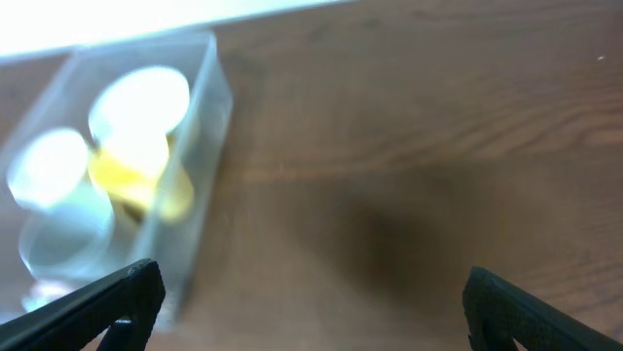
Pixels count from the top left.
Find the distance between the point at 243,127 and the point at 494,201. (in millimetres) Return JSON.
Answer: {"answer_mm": 302}
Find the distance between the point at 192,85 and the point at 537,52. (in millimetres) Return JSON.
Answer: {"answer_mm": 447}
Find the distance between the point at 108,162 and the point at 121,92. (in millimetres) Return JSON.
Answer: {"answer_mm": 110}
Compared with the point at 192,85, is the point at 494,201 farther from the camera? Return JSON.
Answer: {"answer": false}
